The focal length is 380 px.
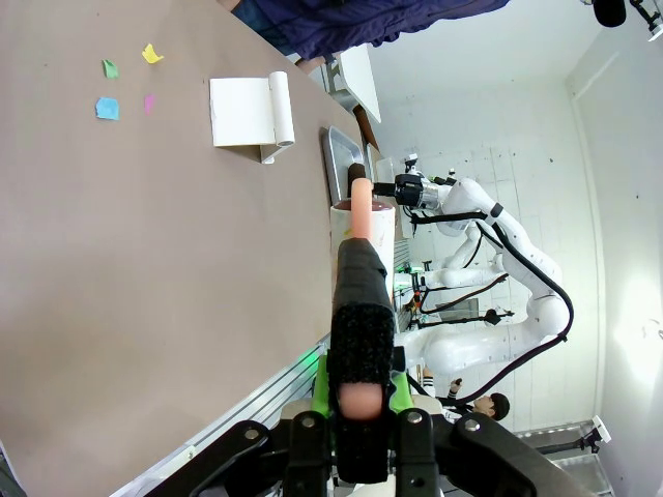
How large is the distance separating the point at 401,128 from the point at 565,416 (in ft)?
12.02

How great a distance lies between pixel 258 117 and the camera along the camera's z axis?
50.7 cm

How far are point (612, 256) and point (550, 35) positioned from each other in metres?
2.02

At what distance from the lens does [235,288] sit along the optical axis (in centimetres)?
51.2

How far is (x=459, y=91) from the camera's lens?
3.41 m

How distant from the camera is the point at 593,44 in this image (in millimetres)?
2205

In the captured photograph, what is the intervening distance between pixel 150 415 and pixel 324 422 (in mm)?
327

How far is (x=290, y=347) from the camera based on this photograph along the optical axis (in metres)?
0.63

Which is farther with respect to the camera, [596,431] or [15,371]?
[596,431]

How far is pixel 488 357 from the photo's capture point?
2.917 feet

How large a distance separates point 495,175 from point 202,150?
11.636 feet

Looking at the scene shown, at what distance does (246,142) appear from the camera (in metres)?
0.51

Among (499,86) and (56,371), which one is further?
(499,86)

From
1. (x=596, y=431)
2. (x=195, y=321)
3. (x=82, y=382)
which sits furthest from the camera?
(x=596, y=431)

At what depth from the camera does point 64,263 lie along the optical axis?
0.28 meters

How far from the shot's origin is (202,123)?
463 millimetres

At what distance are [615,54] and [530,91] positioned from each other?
4.033ft

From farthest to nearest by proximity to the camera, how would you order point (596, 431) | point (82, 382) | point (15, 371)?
point (596, 431)
point (82, 382)
point (15, 371)

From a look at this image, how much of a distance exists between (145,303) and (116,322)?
0.04 metres

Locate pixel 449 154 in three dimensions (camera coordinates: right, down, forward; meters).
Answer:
(1.261, -1.028, 3.561)

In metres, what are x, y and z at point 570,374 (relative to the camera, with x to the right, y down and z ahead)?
(2.619, 1.252, 3.269)

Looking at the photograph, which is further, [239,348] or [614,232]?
[614,232]

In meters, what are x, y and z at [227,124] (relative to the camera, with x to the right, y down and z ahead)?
(-0.134, -0.184, 0.490)
